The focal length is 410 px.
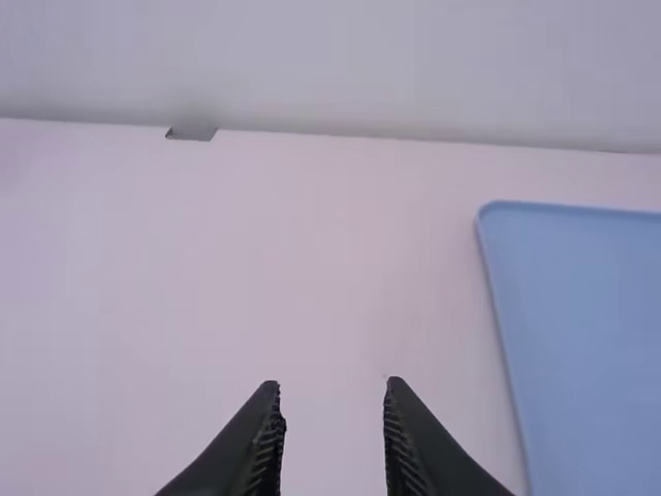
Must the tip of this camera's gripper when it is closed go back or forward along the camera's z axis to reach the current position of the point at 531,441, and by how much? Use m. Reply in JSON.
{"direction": "forward", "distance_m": 0.172}

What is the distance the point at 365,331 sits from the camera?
0.327 meters

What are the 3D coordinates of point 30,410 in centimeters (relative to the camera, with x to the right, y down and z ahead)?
(-20.9, 10.9, 27.7)

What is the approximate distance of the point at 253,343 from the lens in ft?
1.043

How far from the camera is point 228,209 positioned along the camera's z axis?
43.2cm

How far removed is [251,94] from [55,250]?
307 millimetres

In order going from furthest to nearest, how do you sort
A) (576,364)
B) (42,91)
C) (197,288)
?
(42,91) > (197,288) > (576,364)

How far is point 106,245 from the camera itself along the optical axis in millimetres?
392

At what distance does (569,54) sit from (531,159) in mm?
125

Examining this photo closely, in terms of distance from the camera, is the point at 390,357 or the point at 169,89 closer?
the point at 390,357

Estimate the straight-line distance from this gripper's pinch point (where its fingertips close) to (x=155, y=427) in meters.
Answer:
0.229

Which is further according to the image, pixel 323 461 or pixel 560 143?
pixel 560 143

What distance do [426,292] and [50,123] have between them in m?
0.560

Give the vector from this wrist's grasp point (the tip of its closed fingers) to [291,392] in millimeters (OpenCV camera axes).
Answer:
(-29, 65, 195)

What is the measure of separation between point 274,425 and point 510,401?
9.81 inches

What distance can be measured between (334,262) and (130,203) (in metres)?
0.236

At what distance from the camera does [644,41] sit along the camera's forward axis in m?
0.457

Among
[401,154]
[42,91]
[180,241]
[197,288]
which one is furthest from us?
[42,91]

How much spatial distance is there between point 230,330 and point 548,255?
11.91 inches

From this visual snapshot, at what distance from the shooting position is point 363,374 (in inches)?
11.84

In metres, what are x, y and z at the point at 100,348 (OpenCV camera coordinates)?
(-0.180, 0.075, 0.312)

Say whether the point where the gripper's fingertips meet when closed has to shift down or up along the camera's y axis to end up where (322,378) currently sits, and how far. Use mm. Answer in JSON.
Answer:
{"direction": "down", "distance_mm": 58}

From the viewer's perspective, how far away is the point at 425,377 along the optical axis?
299 millimetres

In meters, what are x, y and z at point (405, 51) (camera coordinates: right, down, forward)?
(0.089, -0.244, 0.487)

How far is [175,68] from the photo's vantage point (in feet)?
1.730

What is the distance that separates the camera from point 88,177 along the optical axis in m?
0.469
